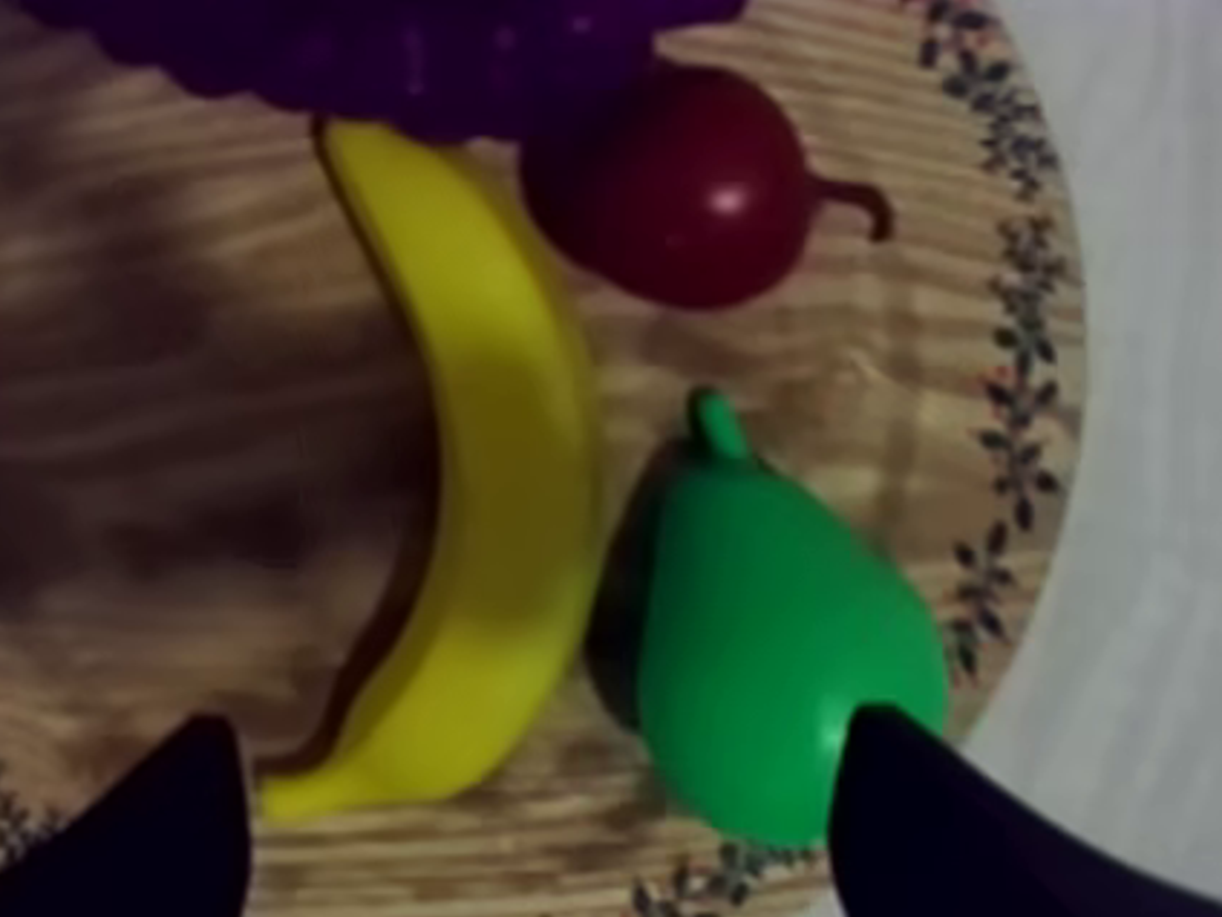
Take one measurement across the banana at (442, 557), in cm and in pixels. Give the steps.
Physical span ≈ 13.2 cm
Endpoints: (419, 799), (480, 171)
Apparent span = √((480 - 419)² + (799 - 171)²) = 631 px
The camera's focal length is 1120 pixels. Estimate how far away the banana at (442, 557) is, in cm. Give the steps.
Distance from the camera = focal length × physical span / apparent span = 1120 × 13.2 / 631 = 23.4 cm
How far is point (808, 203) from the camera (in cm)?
20.3
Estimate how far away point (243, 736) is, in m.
0.254
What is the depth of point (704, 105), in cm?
19.7
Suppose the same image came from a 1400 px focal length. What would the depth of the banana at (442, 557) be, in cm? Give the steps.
Distance from the camera = focal length × physical span / apparent span = 1400 × 13.2 / 631 = 29.3 cm
